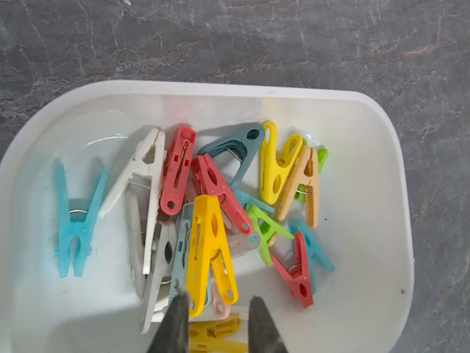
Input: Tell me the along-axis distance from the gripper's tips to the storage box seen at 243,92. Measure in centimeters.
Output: 8.6 centimeters
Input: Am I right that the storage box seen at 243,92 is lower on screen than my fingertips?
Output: no
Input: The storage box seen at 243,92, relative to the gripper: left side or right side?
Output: right
